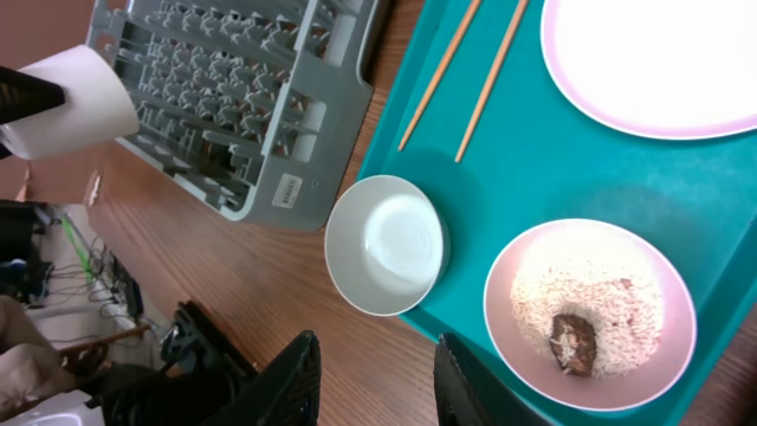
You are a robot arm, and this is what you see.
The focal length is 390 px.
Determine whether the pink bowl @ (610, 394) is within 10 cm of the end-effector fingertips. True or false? false
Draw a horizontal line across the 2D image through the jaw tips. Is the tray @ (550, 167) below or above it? above
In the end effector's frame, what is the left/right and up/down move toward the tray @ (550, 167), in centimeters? 13.7 cm to the right, 2.2 cm down
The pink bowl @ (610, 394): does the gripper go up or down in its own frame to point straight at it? down
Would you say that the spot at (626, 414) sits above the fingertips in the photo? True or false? false
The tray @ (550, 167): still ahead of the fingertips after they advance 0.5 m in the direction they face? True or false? false
